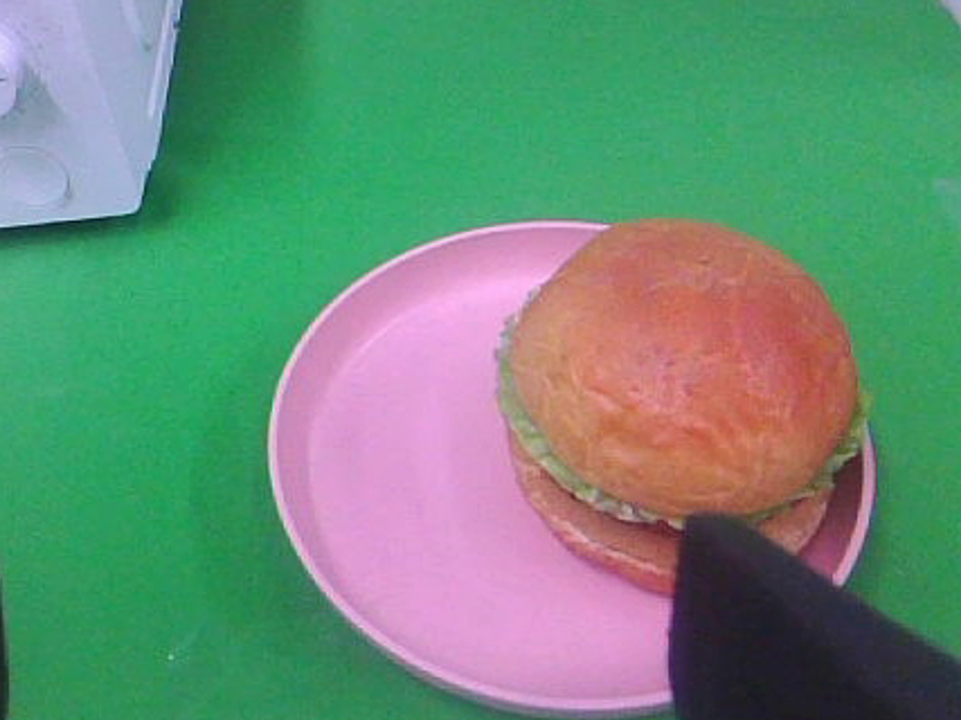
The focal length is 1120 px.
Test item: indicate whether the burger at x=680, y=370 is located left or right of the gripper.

Should be right.

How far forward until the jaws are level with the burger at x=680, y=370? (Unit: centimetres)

That'd be 19.1 centimetres.

